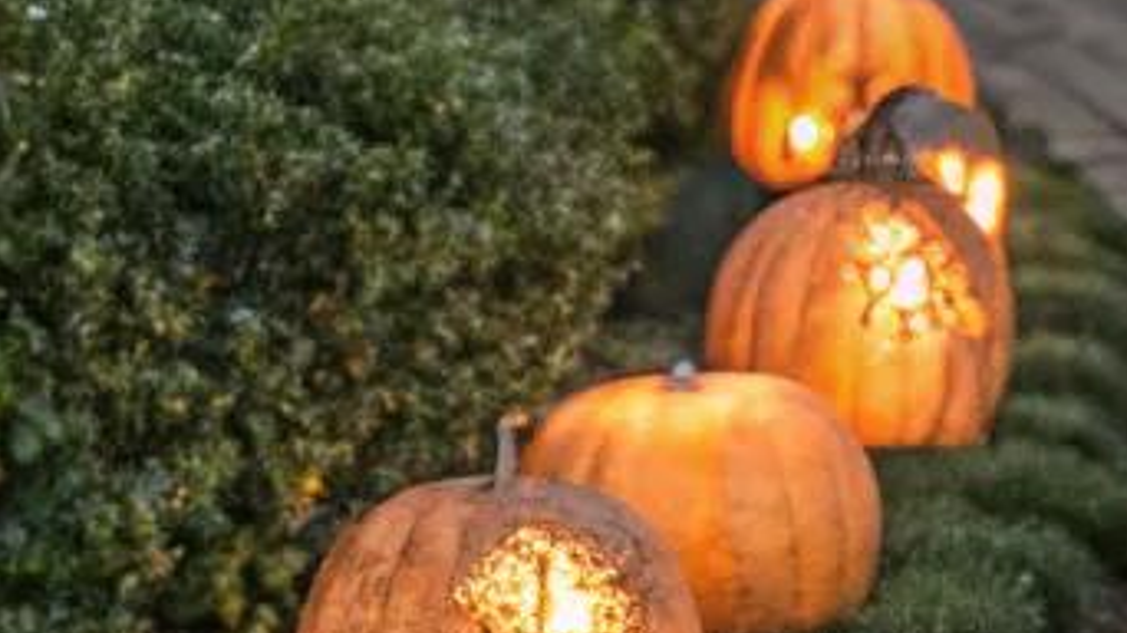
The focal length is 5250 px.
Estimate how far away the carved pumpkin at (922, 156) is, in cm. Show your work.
Edges: (845, 138), (1012, 225)
True size ≈ 29.5 cm
Apparent size = √((1012 - 845)² + (225 - 138)²) = 188 px
Distance = focal length × true size / apparent size = 5250 × 29.5 / 188 = 823.8 cm
